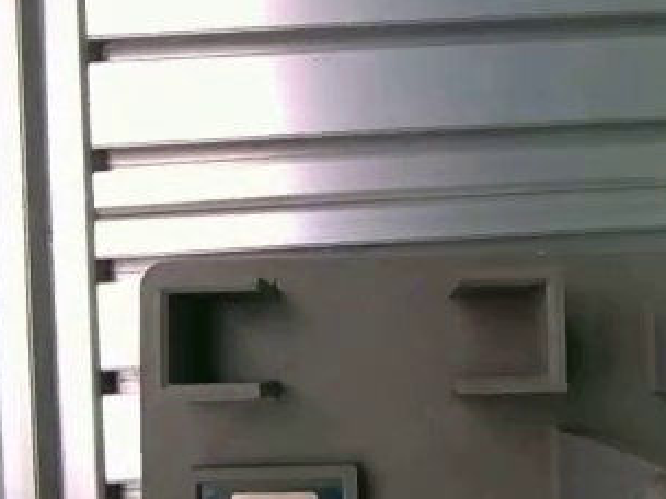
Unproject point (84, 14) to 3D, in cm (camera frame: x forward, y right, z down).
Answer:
(33.1, -8.9, -8.5)

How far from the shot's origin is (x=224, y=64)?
325 mm

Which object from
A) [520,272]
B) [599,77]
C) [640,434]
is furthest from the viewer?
[599,77]

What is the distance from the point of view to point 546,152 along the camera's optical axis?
1.030 ft

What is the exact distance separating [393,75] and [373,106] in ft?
0.044

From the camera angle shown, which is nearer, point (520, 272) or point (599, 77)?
point (520, 272)

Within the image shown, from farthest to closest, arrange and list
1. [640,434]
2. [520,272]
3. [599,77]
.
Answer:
[599,77] > [640,434] > [520,272]

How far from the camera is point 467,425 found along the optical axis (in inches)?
11.67

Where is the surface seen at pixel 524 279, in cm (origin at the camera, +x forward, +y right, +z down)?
(26.4, 5.9, 0.9)

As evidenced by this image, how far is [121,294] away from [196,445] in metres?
0.061

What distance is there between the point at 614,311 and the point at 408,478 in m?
0.093

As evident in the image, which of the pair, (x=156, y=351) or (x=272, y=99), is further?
(x=272, y=99)

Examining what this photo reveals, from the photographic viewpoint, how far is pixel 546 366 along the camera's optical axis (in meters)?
0.266

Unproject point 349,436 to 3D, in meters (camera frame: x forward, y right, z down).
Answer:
(0.299, 0.006, 0.065)

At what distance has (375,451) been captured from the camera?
298mm

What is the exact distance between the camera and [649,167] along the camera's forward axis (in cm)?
31.1

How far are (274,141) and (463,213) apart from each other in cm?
7.3

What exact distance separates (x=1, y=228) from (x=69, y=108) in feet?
0.163

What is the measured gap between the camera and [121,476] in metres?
0.309

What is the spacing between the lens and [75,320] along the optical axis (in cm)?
31.7

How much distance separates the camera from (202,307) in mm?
305

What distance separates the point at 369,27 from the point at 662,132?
0.114 metres

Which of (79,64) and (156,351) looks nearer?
(156,351)
